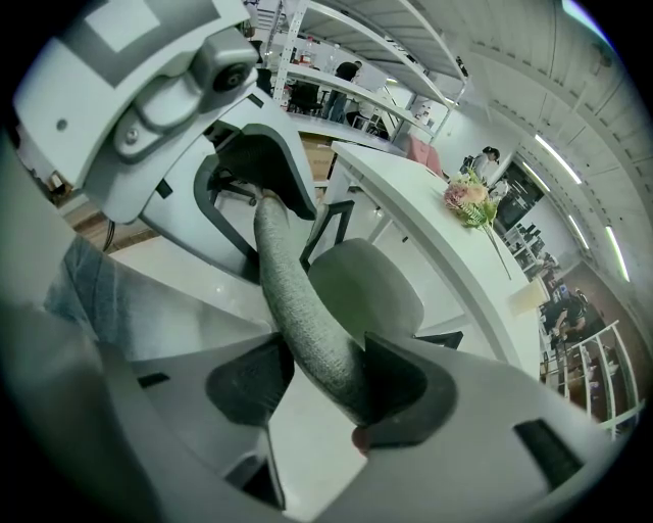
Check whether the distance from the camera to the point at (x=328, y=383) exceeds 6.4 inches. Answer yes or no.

no

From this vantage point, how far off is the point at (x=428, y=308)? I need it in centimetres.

112.2 centimetres

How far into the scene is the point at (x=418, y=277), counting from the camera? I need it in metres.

1.304 metres

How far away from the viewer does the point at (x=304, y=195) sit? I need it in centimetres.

12.4 centimetres

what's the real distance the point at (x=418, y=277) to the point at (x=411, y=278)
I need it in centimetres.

10.7 centimetres

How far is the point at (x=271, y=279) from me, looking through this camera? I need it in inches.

4.0 inches

